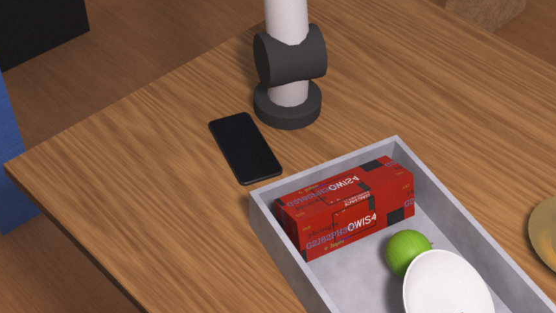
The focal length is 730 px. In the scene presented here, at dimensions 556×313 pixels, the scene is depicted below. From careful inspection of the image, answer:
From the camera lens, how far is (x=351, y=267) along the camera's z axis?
1057mm

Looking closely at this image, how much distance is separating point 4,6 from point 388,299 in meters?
2.02

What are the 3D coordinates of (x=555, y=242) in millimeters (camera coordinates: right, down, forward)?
(417, 128, 1099)

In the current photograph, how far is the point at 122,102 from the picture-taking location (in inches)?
50.96

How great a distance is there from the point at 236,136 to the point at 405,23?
0.48 metres

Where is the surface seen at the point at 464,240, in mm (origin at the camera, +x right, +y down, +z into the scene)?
(270, 122, 1058)

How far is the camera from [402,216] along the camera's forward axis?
109.0 cm

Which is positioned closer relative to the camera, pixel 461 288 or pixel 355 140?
pixel 461 288

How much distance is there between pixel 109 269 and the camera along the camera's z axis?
3.436 ft

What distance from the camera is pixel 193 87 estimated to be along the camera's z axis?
52.26 inches

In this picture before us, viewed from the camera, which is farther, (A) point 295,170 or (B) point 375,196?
(A) point 295,170

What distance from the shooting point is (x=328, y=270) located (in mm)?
1053

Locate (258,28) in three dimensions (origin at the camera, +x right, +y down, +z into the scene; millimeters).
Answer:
(-38, -254, 1457)

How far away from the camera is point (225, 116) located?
4.148 feet

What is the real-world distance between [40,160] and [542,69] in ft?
3.04

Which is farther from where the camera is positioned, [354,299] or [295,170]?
[295,170]

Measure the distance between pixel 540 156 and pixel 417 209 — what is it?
25.7 cm

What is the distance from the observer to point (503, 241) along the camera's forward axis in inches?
43.39

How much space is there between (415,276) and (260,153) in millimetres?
350

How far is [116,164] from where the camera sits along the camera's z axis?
1.19 metres
